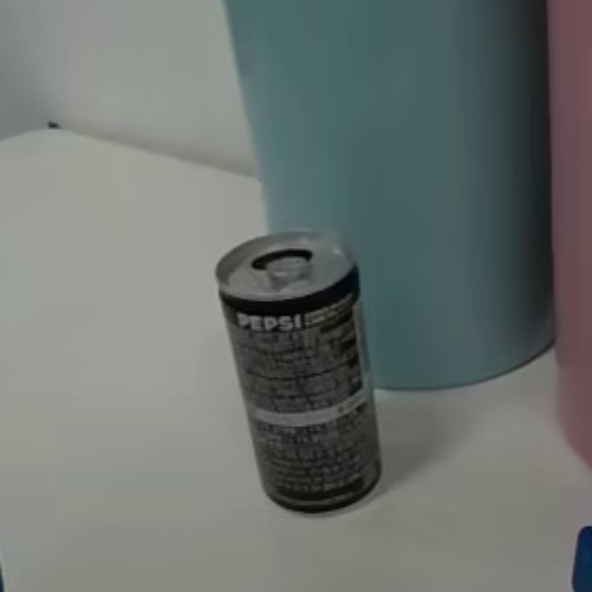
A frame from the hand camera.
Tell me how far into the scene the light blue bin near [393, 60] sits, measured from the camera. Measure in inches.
Somewhere near 12.5 in.
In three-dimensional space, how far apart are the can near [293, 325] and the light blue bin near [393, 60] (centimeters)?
It's about 11.1 cm.
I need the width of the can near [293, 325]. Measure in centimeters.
4.7 cm wide.
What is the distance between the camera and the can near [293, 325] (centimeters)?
29.0 cm, roughly.
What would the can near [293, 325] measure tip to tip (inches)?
Probably 4.3 in.
